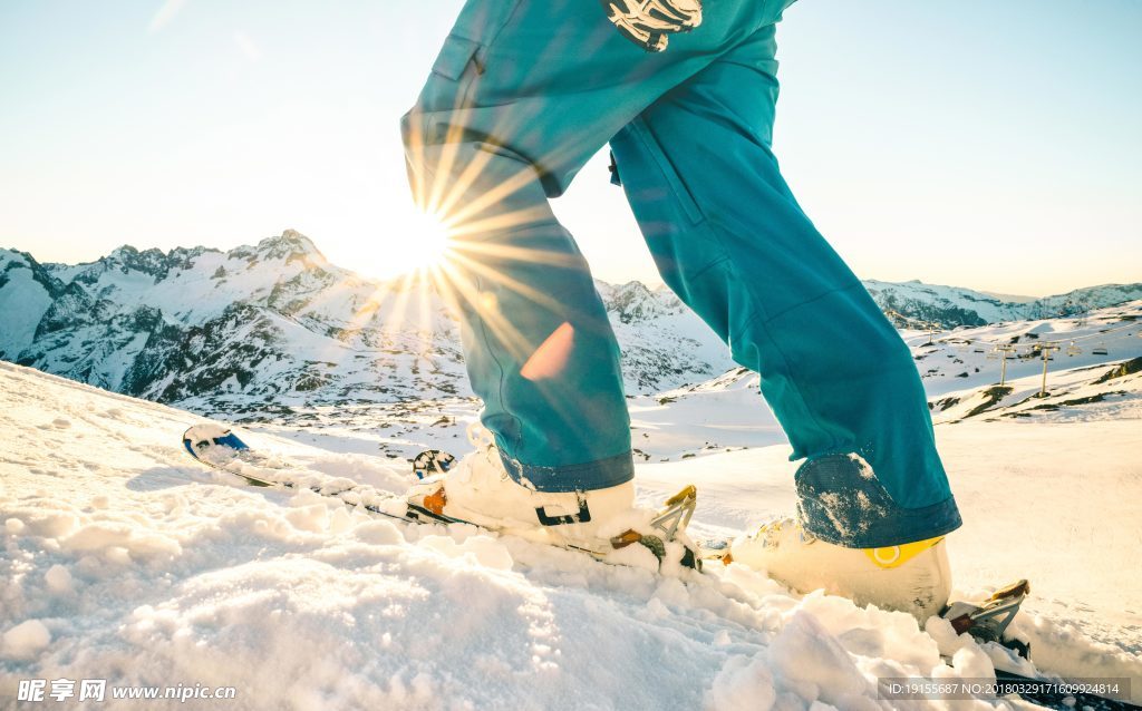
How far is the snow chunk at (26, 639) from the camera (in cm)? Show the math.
Edges: (0, 654), (50, 631)
True size ≈ 5.6 cm
Size in pixels = √((50 − 0)² + (654 − 631)²) = 55 px
Focal length ≈ 550 px
Depth = focal length × true size ÷ size in pixels = 550 × 5.6 ÷ 55 = 56.0 cm
